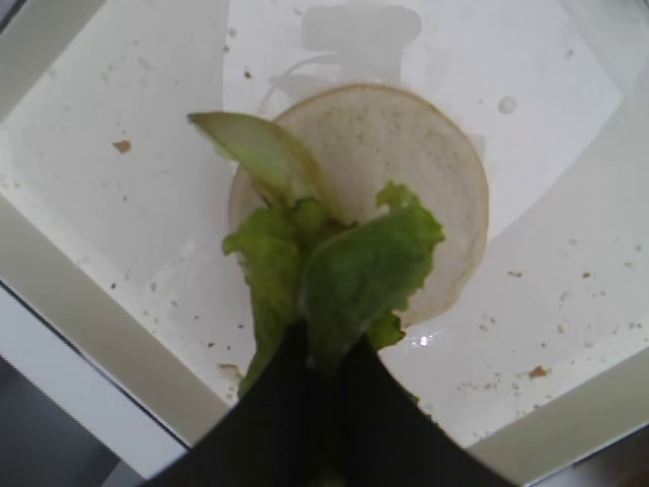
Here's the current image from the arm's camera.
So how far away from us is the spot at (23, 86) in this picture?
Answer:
18.3 cm
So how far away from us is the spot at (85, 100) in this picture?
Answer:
18.5 cm
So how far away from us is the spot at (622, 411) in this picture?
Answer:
19.9 cm
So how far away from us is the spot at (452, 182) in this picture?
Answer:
17.4 cm
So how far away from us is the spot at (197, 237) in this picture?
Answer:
20.1 cm
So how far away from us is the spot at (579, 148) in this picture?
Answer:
17.8 cm
